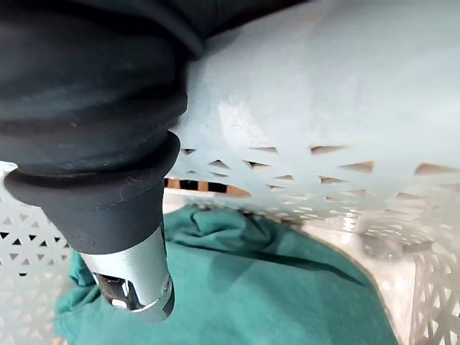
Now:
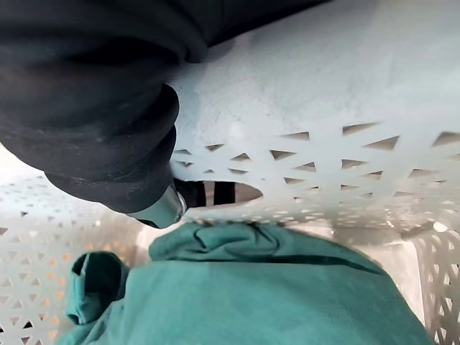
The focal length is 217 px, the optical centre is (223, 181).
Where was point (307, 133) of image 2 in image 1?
moved
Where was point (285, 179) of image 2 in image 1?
moved
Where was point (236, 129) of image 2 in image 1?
moved
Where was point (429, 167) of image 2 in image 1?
moved
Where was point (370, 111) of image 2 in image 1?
moved
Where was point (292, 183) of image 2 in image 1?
moved
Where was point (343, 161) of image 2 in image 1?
moved
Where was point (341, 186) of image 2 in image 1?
moved
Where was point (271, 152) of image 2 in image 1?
moved
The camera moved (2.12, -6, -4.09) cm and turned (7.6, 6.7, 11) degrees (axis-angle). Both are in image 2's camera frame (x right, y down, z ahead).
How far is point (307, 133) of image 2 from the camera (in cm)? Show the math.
Match in image 1: it moved, so can't triangulate
Estimated depth ≈ 7.3 cm
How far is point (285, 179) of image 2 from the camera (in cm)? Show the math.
Match in image 1: it moved, so can't triangulate
Estimated depth ≈ 9.6 cm
